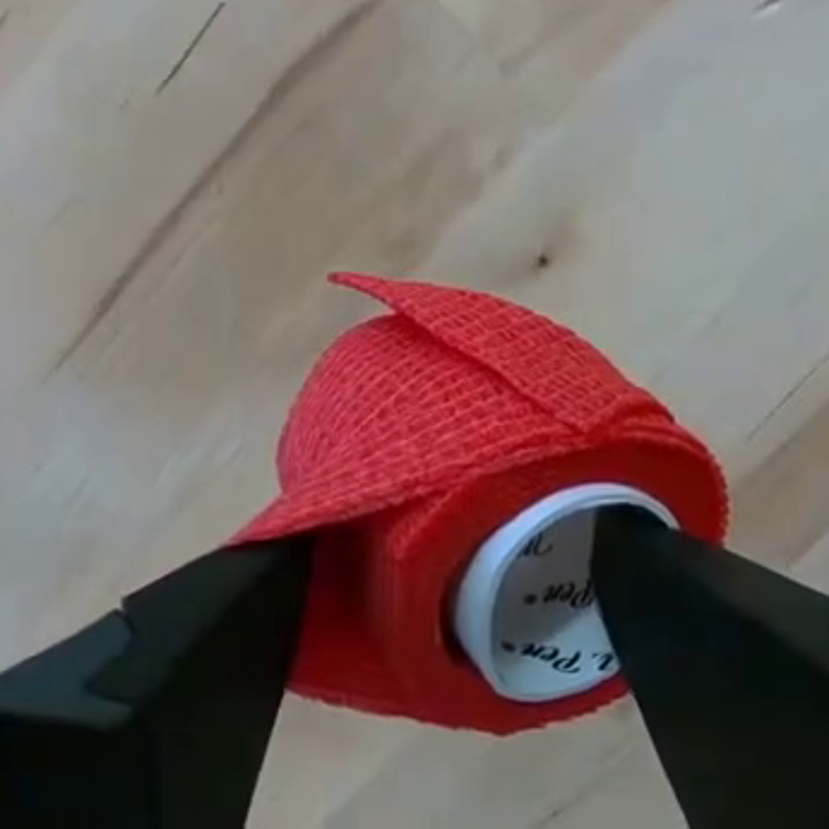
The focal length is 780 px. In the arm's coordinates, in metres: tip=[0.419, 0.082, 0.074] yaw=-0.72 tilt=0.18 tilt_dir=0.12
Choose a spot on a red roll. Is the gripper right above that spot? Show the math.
Red roll: pixel (464, 412)
Where the gripper would land: (437, 538)
Error right in the picture ≈ 0.001 m
Error up in the picture ≈ 0.020 m
Picture right, in the arm's axes = (cos(yaw), sin(yaw)) = (cos(-0.72), sin(-0.72)) = (0.752, -0.659)
Picture up, in the arm's axes = (-sin(yaw), cos(yaw)) = (0.659, 0.752)
Move = error right × picture right + error up × picture up = 0.001 × (0.752, -0.659) + 0.020 × (0.659, 0.752) = (0.014, 0.014) m
Goal = tip + move = (0.419, 0.082) + (0.014, 0.014) = (0.433, 0.096) m
Distance to move = √(0.014² + 0.014²) = 0.01980 m
Lined up (within 0.02 m)? 0.01980 < 0.02, so yes
